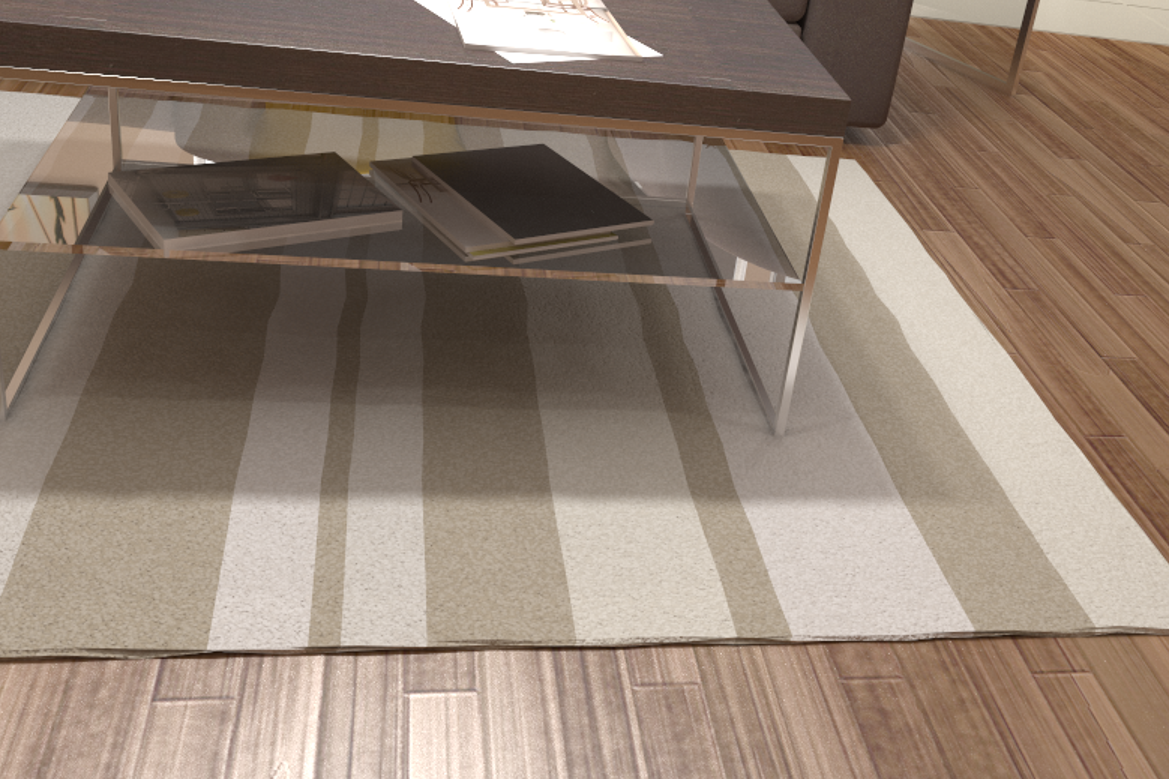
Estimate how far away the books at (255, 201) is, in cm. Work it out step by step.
Edge pixels: (127, 214), (383, 194)
True span ~ 36.9 cm
Span in pixels = sqrt((383 - 127)**2 + (214 - 194)**2) = 257 px
Focal length ~ 1330 px
Distance = focal length * true span / span in pixels = 1330 * 36.9 / 257 = 191.0 cm
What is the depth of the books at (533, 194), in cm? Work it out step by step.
Edge pixels: (416, 156), (651, 220)
True span ~ 38.1 cm
Span in pixels = sqrt((651 - 416)**2 + (220 - 156)**2) = 244 px
Distance = focal length * true span / span in pixels = 1330 * 38.1 / 244 = 207.7 cm
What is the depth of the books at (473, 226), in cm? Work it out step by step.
Edge pixels: (375, 160), (602, 244)
True span ~ 37.4 cm
Span in pixels = sqrt((602 - 375)**2 + (244 - 160)**2) = 242 px
Distance = focal length * true span / span in pixels = 1330 * 37.4 / 242 = 205.5 cm
